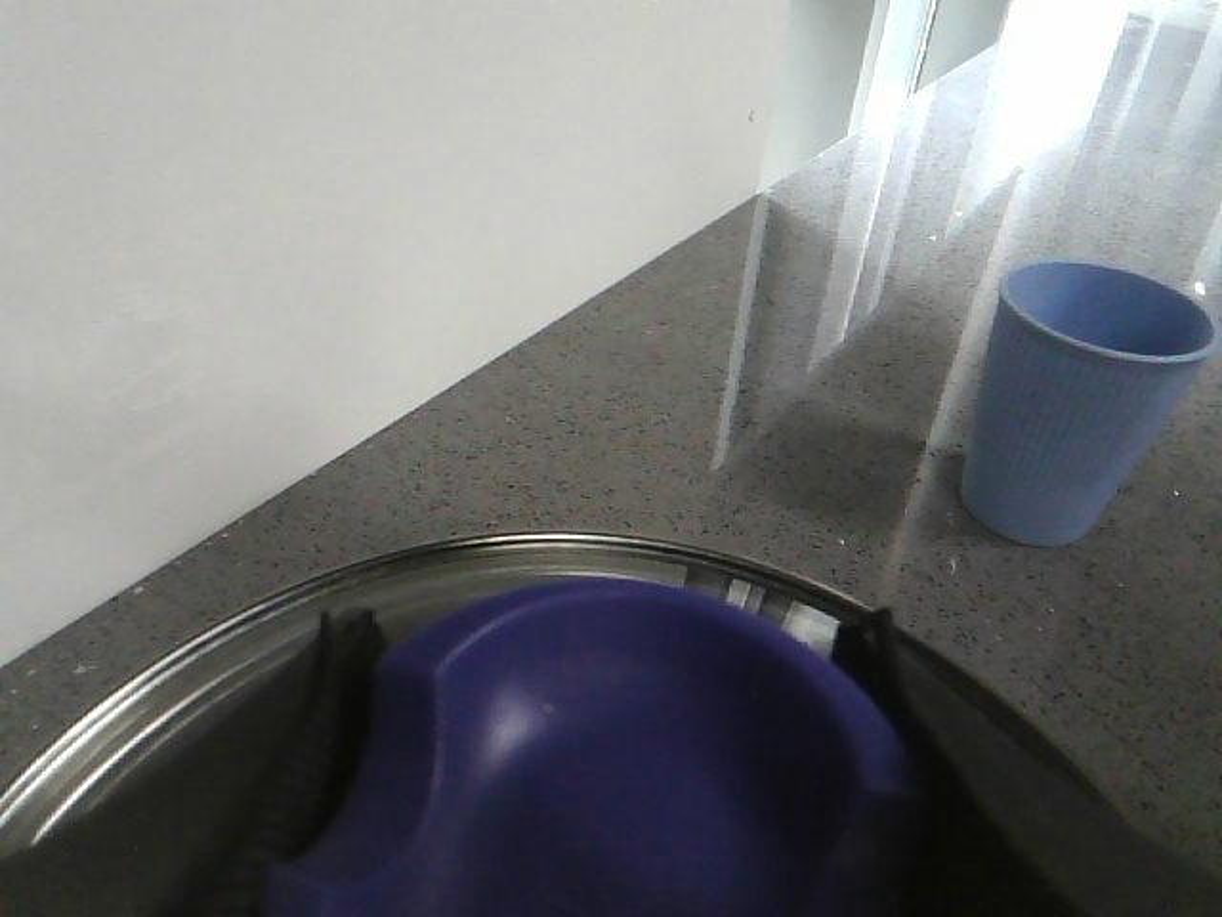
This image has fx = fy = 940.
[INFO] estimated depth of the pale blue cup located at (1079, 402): 14 inches
